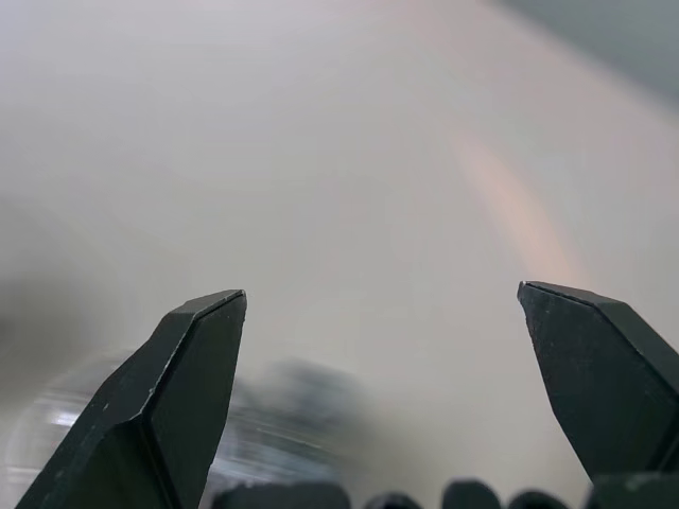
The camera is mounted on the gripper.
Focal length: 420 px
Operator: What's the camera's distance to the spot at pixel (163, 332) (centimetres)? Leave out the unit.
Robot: 7.4
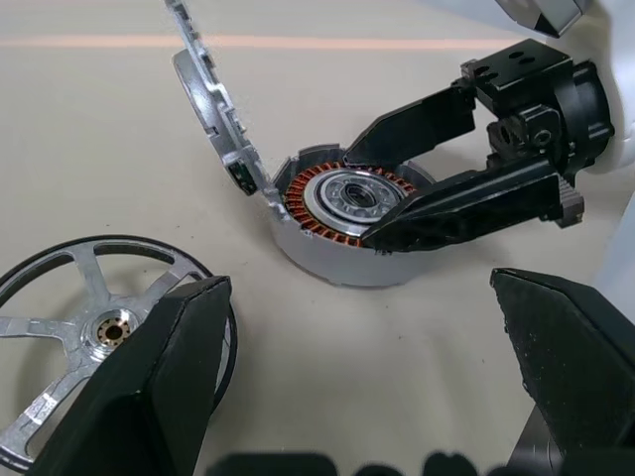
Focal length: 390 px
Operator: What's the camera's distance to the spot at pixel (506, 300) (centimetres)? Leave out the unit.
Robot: 9.9
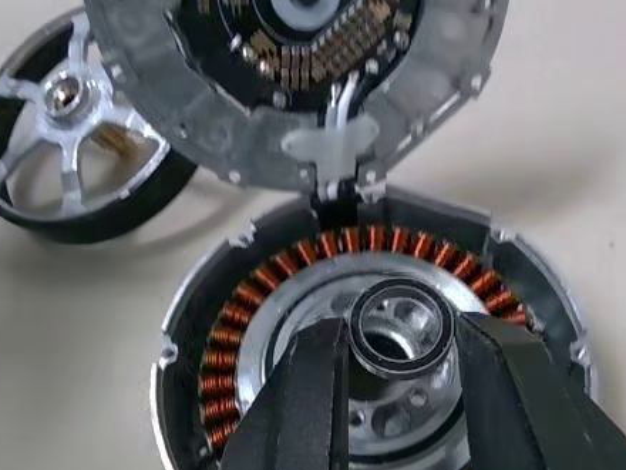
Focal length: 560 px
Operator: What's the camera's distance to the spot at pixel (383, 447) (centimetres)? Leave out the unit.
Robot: 10.6
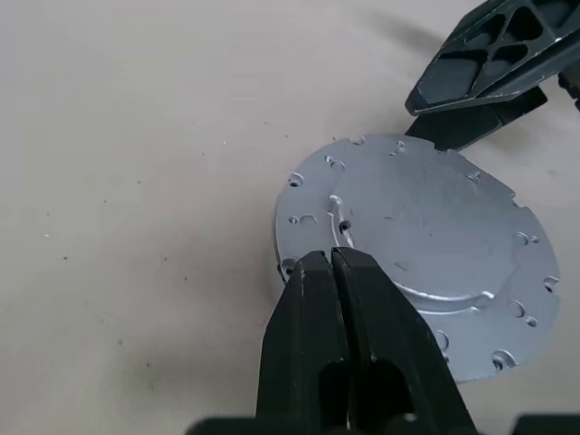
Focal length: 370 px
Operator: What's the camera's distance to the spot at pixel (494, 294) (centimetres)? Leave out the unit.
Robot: 10.7
